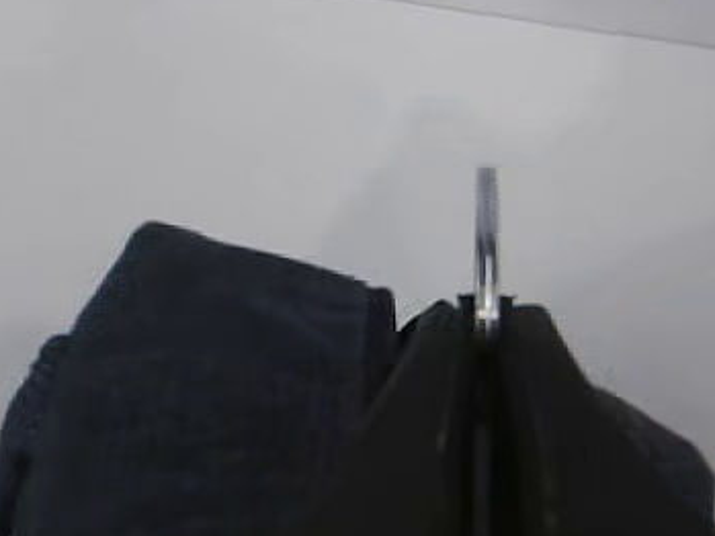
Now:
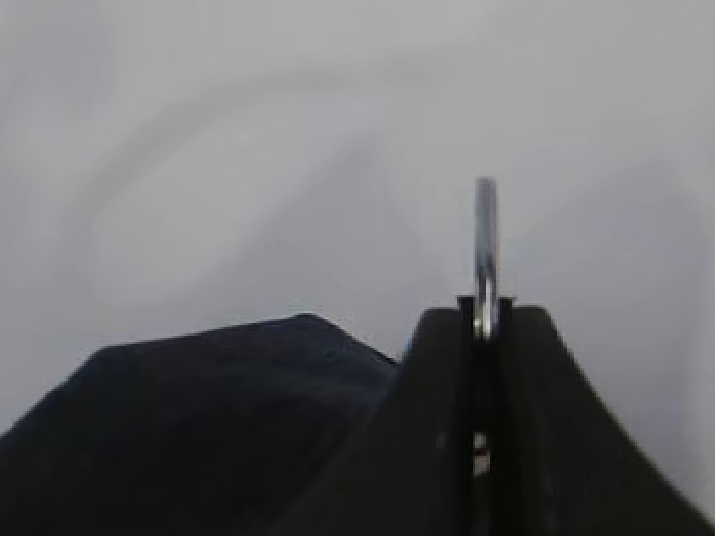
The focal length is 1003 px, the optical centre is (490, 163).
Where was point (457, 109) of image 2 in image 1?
[392, 282]
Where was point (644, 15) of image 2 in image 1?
[572, 205]
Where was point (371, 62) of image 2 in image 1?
[312, 232]
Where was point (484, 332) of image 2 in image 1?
on the gripper
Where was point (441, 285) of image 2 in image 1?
hidden
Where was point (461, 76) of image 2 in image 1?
[398, 251]
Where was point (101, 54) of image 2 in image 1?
[42, 208]
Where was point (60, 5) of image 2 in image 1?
[6, 158]
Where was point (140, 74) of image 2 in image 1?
[80, 230]
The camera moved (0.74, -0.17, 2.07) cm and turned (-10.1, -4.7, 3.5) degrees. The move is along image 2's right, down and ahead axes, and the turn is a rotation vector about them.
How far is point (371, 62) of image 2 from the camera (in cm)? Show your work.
In image 1: (312, 232)
Lens distortion: small
Without the rotation = (312, 232) rotated by (10.1, 4.7, -3.5) degrees = (395, 63)
Parallax in x = 395 - 371 = 24 px
Pixels from centre = 395 - 490 = -95 px
Depth = (focal length * move right - pixels from centre * move ahead) / parallax = (1003 * 0.74 - (-95) * 2.07) / 24 = (742.22 - (-196.65)) / 24 = 938.87 / 24 = 39.1 cm
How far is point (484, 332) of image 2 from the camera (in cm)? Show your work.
In image 1: it moves with the camera, so can't triangulate
Estimated depth: about 10.8 cm
